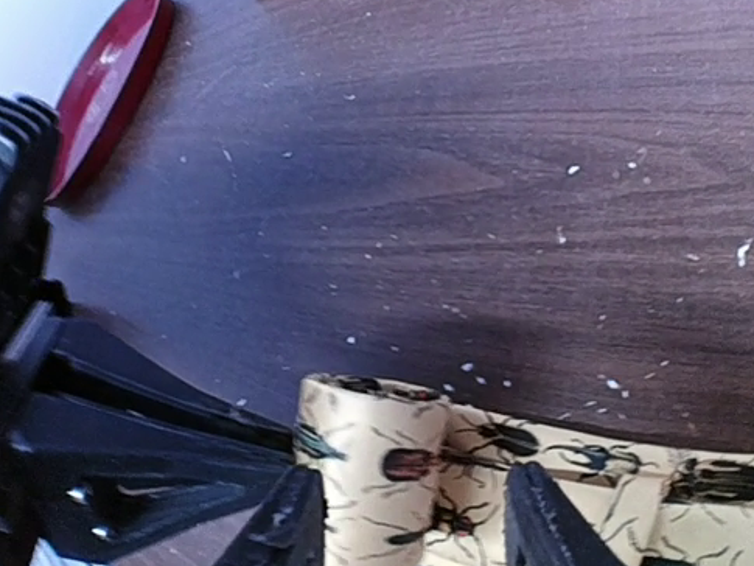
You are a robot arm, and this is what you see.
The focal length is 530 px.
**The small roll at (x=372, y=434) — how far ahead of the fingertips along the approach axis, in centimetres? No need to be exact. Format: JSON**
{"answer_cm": 3}

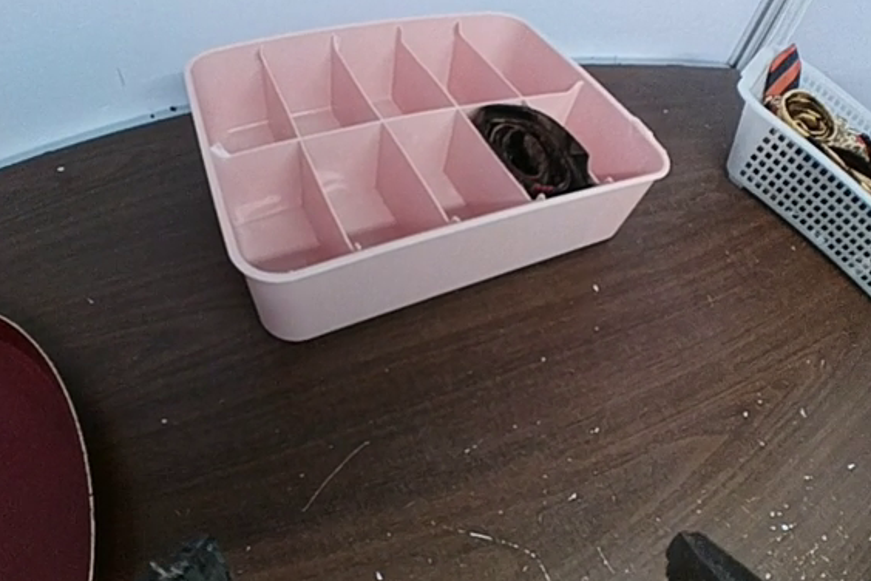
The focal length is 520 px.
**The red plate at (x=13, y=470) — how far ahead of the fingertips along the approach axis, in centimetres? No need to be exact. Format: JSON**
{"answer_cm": 10}

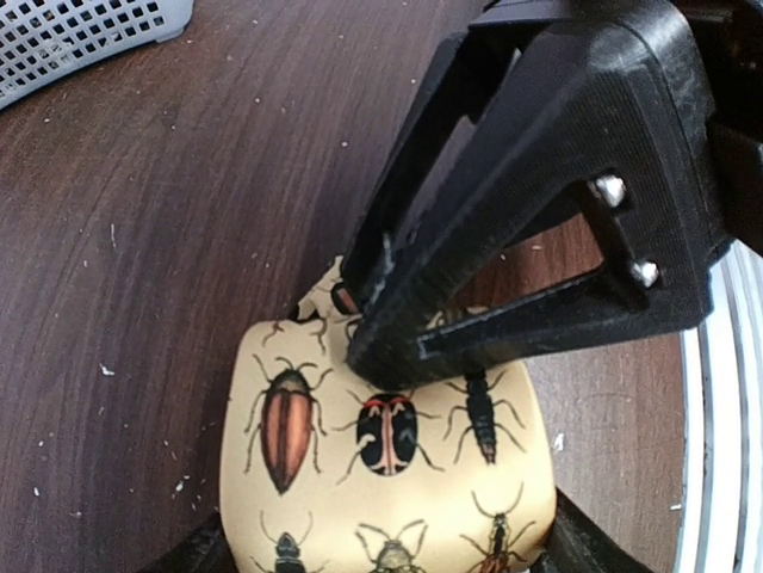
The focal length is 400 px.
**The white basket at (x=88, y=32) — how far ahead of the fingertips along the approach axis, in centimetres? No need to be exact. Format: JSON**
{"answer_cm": 16}

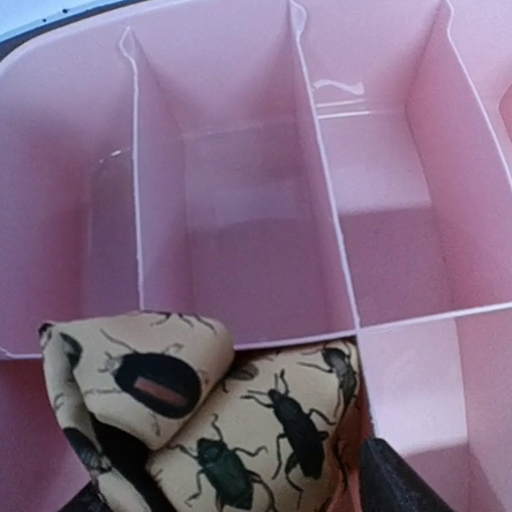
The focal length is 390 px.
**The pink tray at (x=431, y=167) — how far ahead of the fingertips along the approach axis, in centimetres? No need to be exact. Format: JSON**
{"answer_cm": 11}

